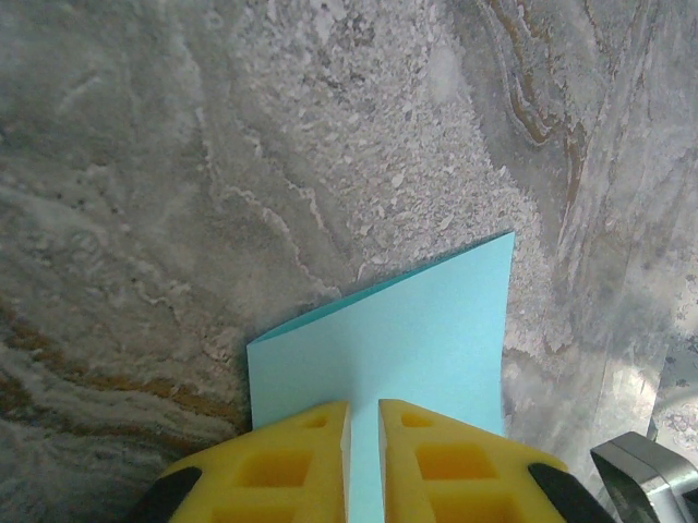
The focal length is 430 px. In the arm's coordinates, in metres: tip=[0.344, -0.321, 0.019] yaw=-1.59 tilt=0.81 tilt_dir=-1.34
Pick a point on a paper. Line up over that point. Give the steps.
Paper: pixel (420, 327)
Spot straight below the gripper: (349, 416)
Offset right in the image ~ 0.025 m
Offset up in the image ~ 0.014 m
Image right, in the arm's axes = (cos(yaw), sin(yaw)) = (cos(-1.59), sin(-1.59)) = (-0.019, -1.000)
Image up, in the arm's axes = (-sin(yaw), cos(yaw)) = (1.000, -0.019)
Move = offset right * image right + offset up * image up = 0.025 * (-0.019, -1.000) + 0.014 * (1.000, -0.019) = (0.014, -0.025) m
Goal = tip + move = (0.344, -0.321) + (0.014, -0.025) = (0.358, -0.346) m
Distance to move = sqrt(0.014**2 + (-0.025)**2) = 0.029 m
Lined up before moving (within 0.02 m)? 0.029 >= 0.02, so no
